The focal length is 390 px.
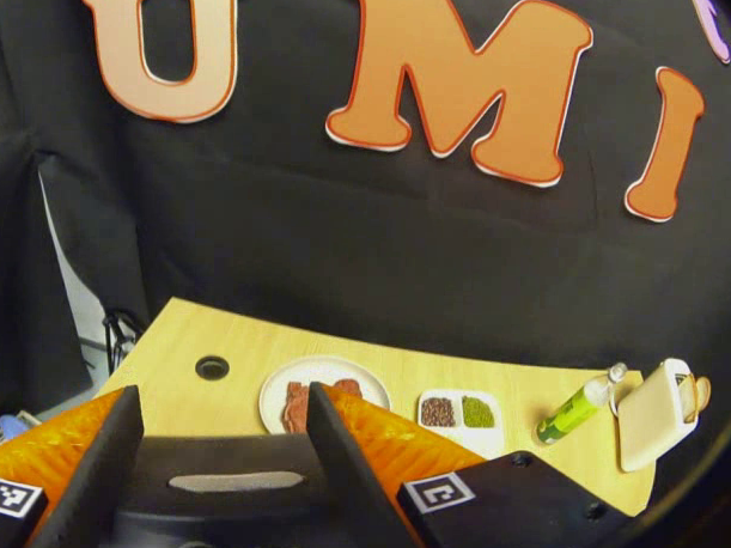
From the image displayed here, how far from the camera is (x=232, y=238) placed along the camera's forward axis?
63.8 cm

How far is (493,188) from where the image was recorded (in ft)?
1.722

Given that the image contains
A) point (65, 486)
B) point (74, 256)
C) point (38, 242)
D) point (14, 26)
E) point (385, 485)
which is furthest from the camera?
point (74, 256)

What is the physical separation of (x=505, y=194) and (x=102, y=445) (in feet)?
1.832

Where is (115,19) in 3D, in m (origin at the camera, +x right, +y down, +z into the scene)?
(-0.358, -0.479, 0.388)

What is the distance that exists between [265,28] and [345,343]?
23.67 inches

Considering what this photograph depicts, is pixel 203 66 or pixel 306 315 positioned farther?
pixel 306 315

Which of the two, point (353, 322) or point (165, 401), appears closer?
point (165, 401)

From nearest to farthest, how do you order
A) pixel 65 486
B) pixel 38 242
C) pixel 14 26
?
pixel 65 486 < pixel 14 26 < pixel 38 242

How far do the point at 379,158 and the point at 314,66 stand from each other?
0.169 m

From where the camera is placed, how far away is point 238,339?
64.3cm

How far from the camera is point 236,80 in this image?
1.515ft

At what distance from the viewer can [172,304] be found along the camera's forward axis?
66.9 cm

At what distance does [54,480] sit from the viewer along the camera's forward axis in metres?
0.061

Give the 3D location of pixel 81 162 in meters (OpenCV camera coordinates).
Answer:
(-0.581, -0.270, 0.605)

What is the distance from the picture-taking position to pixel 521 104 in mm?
438

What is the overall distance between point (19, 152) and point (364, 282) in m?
0.768

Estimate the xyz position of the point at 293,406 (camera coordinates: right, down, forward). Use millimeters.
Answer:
(-91, 221, 528)

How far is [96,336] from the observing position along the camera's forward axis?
0.987 m

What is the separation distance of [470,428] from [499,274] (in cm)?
27.7

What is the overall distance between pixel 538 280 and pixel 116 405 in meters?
0.640

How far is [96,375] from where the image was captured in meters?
1.098

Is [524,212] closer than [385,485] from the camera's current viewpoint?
No
